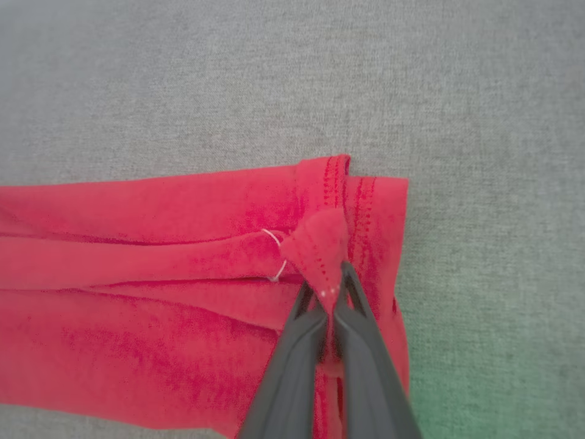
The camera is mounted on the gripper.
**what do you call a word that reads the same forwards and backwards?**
a palindrome

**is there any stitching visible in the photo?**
Yes, there are lines of stitching visible.

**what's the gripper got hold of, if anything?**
It's pinching a bit of the red fabric.

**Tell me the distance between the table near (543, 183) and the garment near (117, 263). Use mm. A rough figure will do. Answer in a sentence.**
My estimate is 184 mm.

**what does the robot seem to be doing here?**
It looks like it's folding or handling a piece of cloth.

